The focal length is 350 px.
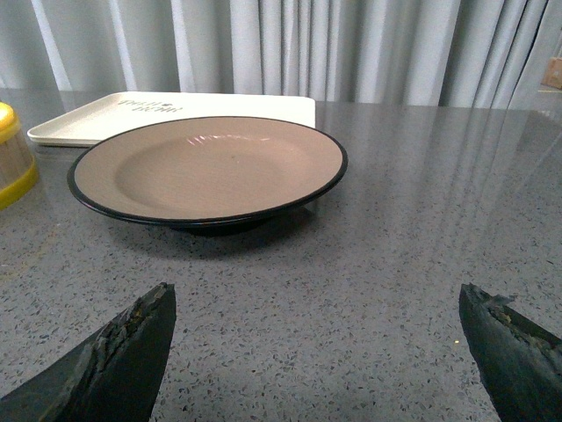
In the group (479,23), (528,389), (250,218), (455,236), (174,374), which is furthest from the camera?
(479,23)

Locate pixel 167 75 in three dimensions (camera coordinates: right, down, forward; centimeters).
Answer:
(-24.1, -29.6, 73.5)

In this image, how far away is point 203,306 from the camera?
0.21 meters

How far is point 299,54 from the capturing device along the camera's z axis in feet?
2.14

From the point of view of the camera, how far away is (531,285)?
23.3 centimetres

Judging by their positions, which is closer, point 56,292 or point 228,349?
point 228,349

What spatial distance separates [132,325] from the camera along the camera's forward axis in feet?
0.25

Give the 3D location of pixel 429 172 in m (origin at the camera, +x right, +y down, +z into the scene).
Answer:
(0.168, -0.048, 0.394)

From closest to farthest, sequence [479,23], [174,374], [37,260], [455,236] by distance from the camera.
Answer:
[174,374] < [37,260] < [455,236] < [479,23]

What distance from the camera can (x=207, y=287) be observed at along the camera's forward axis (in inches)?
8.92

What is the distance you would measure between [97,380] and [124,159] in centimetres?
28.1

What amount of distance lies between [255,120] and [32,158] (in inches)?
9.28

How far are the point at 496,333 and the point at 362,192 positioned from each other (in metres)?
0.27

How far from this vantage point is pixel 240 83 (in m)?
0.70

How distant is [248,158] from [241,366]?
0.22m

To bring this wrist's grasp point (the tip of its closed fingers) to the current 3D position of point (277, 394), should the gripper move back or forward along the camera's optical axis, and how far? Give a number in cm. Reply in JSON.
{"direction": "forward", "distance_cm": 6.3}

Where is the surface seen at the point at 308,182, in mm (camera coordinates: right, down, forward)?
(22, -26, 279)

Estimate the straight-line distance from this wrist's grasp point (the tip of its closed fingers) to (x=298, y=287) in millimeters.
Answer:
129

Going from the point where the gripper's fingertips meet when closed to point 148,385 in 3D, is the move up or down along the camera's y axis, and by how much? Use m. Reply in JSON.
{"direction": "down", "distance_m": 0.019}

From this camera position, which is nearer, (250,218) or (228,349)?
(228,349)

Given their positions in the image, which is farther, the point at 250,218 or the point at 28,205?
the point at 28,205

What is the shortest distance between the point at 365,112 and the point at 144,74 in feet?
1.49

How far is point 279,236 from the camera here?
27.6 cm

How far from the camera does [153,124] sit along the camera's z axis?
36.1 centimetres

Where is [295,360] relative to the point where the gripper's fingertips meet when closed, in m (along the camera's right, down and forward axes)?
(-0.001, 0.052, 0.079)

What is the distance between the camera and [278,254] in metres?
0.26

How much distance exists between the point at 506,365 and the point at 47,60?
929mm
